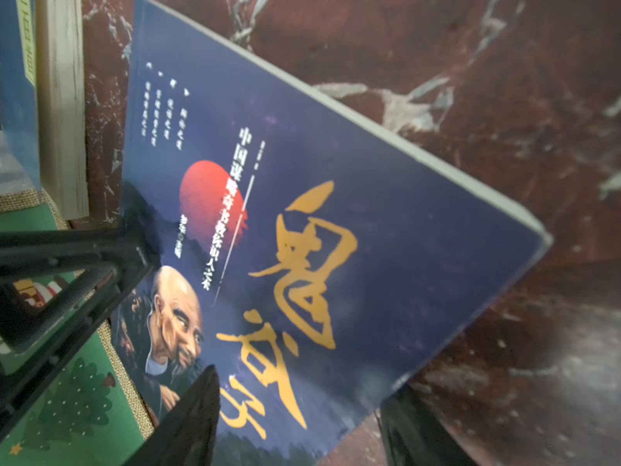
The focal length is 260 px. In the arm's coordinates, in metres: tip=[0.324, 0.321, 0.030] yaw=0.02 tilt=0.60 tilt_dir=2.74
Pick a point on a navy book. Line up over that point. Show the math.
Navy book: at (338, 251)
Spot straight below the gripper: (300, 375)
Error right in the picture ≈ 0.013 m
Error up in the picture ≈ 0.048 m
Picture right, in the arm's axes = (cos(yaw), sin(yaw)) = (cos(0.02), sin(0.02)) = (1.000, 0.020)
Picture up, in the arm's axes = (-sin(yaw), cos(yaw)) = (-0.020, 1.000)
Move = error right × picture right + error up × picture up = 0.013 × (1.000, 0.020) + 0.048 × (-0.020, 1.000) = (0.012, 0.048) m
Target = tip + move = (0.324, 0.321) + (0.012, 0.048) = (0.336, 0.369) m
Length of the move = √(0.012² + 0.048²) = 0.049 m
Lined up before the move (within 0.02 m)? 0.049 ≥ 0.02, so no
